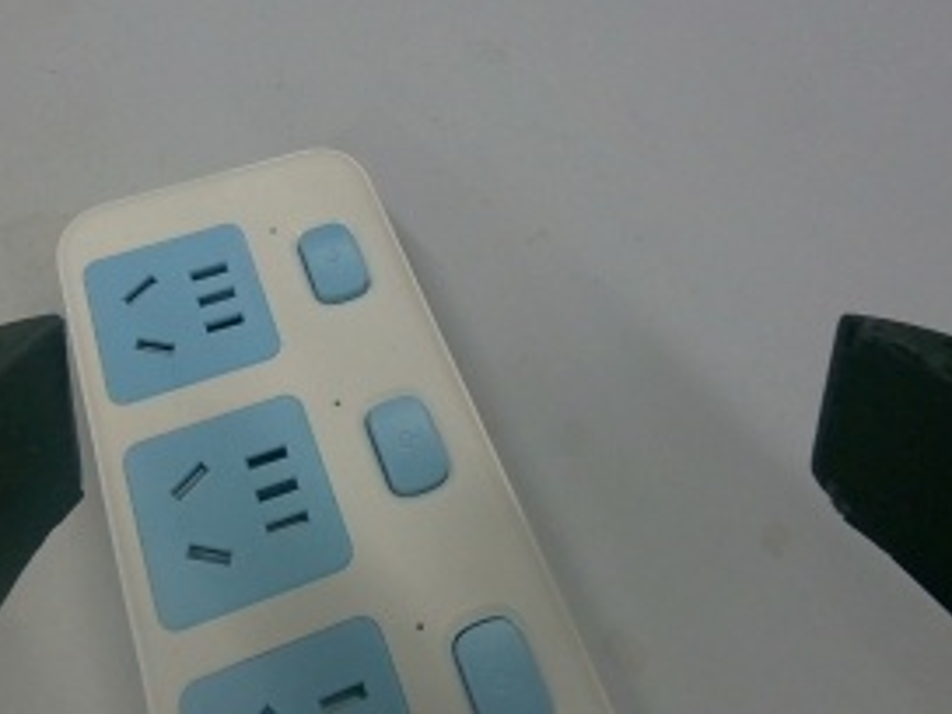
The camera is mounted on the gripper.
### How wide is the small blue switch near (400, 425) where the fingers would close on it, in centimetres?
1.2

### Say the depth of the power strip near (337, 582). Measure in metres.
0.128

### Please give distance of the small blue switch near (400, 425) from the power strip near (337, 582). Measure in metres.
0.030

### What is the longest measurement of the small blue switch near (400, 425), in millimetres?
17

